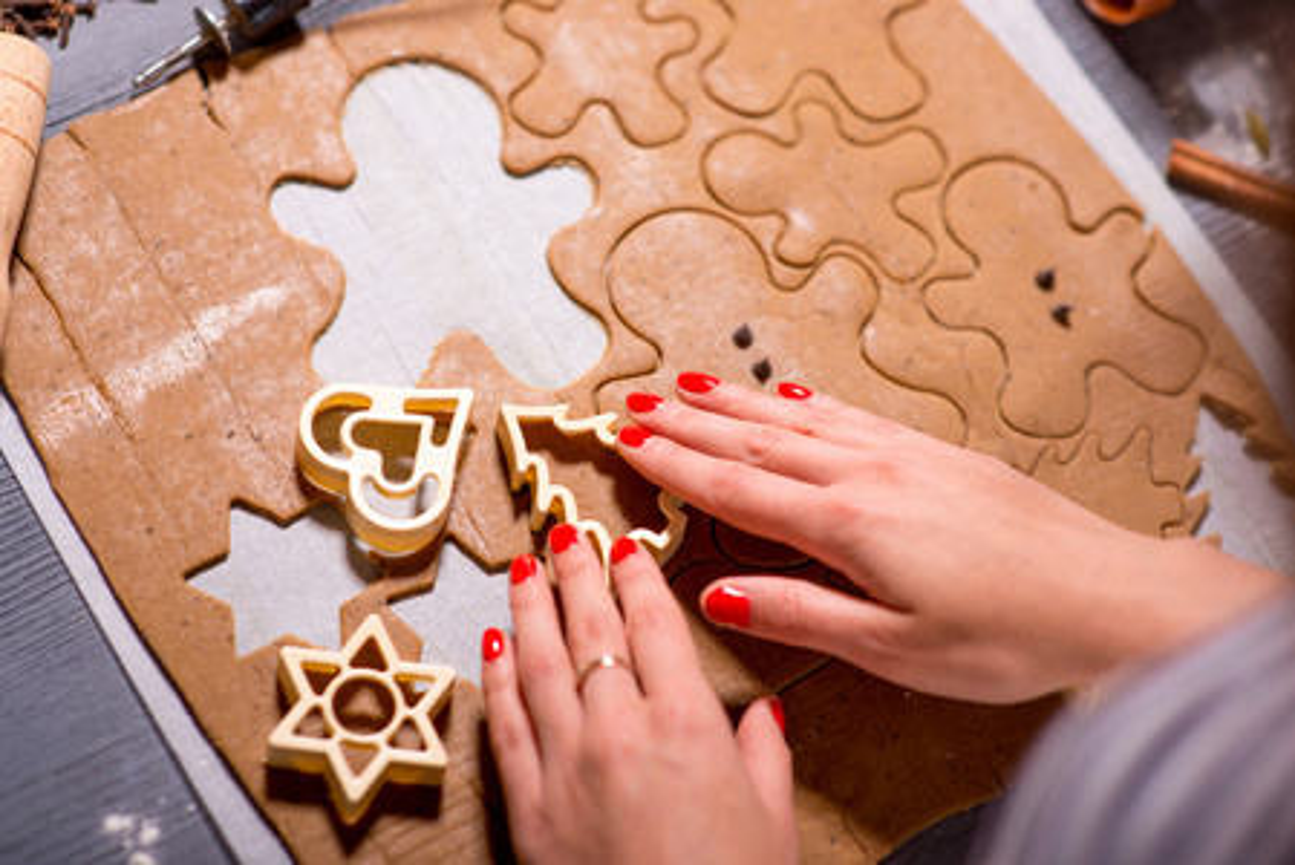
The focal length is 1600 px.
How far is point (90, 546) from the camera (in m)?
0.495
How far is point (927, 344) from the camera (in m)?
0.558
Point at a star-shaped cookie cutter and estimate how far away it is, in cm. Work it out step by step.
Position in the image: (361, 719)
Endpoints: (281, 681), (448, 756)
Span in the image = sqrt((448 - 281)**2 + (756 - 681)**2) = 183 px
True span ~ 5.5 cm
Depth = focal length * true span / span in the image = 1600 * 5.5 / 183 = 48.1 cm
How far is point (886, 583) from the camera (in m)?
0.463
